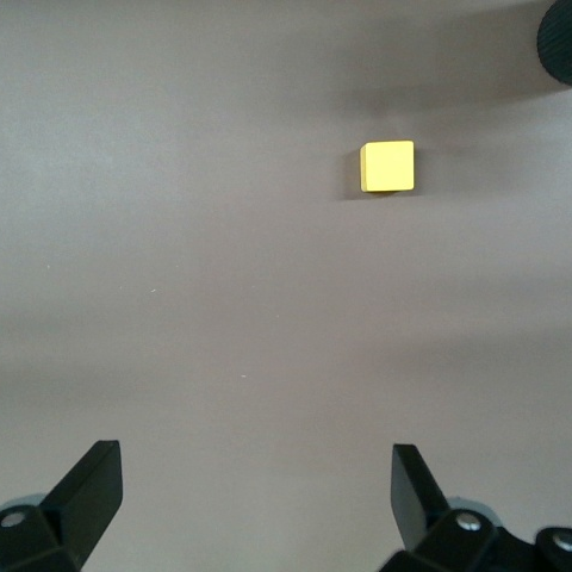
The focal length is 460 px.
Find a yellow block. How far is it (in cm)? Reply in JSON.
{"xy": [387, 161], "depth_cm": 47.2}
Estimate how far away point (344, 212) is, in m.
0.537
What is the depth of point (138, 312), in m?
0.567
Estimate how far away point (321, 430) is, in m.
0.589
